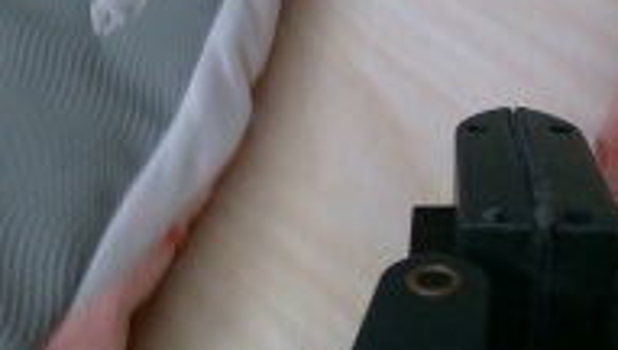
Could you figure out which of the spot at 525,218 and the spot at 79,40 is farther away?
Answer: That's the spot at 79,40.
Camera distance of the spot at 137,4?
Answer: I'd estimate 158mm.
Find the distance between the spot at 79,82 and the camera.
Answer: It's 147mm away.
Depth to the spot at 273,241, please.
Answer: It's about 157mm away.
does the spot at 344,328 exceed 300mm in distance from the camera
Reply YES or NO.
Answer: NO.
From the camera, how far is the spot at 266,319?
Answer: Somewhere near 152mm.
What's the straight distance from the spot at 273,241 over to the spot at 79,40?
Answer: Straight line: 57mm.
